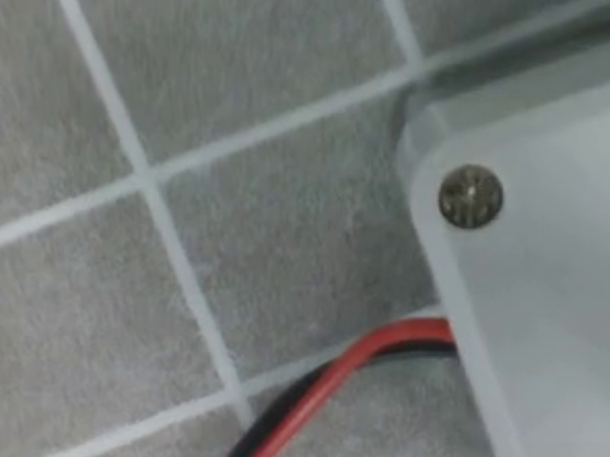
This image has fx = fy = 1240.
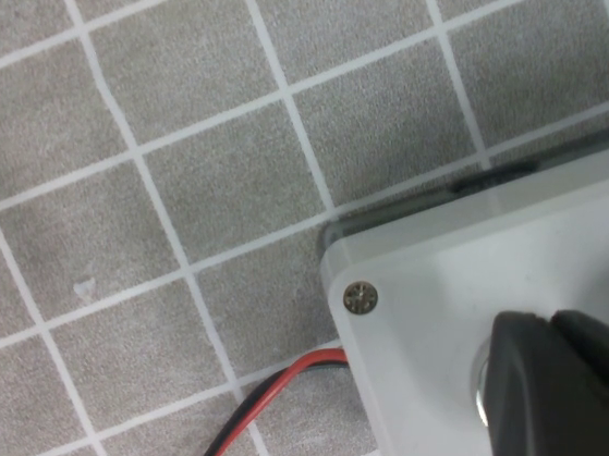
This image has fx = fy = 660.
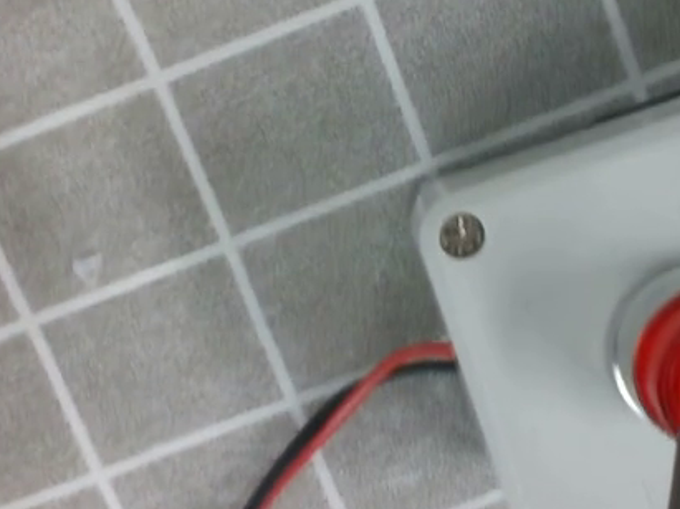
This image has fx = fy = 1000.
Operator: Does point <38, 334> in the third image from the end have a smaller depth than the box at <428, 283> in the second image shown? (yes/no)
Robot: No.
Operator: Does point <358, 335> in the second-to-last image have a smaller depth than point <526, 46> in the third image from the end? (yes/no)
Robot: Yes.
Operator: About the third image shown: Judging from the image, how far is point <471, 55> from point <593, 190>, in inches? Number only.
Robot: 2.8
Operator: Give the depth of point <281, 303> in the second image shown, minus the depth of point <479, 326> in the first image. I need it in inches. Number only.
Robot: 2.5
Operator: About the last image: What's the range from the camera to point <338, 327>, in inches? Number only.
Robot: 8.7
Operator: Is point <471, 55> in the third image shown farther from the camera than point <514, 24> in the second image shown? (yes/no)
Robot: Yes.
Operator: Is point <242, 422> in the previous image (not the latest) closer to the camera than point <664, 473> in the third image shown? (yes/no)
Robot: No.
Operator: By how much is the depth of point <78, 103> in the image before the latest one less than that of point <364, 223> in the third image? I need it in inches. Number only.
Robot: 1.2
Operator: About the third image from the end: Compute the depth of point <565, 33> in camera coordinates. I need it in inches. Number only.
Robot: 7.6
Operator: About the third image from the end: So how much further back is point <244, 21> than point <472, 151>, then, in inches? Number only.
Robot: 2.5
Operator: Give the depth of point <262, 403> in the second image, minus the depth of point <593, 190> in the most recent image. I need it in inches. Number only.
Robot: 2.0
